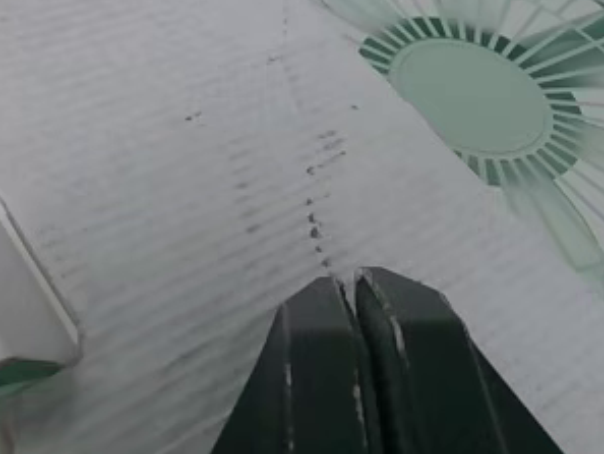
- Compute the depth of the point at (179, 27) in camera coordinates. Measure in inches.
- 5.3 inches
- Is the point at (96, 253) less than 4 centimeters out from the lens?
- no
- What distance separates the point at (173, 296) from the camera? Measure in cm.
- 10.3 centimeters
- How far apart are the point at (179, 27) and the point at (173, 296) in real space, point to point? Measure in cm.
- 5.2 centimeters
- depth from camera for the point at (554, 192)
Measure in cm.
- 13.5 centimeters
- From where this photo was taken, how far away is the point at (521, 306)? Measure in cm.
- 11.6 centimeters
